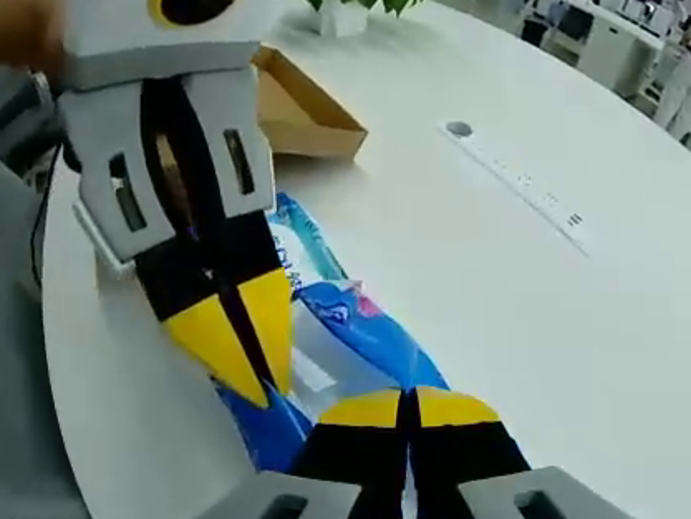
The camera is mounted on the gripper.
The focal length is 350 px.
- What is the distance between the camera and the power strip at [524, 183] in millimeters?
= 391
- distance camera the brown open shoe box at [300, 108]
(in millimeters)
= 451
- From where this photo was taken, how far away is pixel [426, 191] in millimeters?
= 379
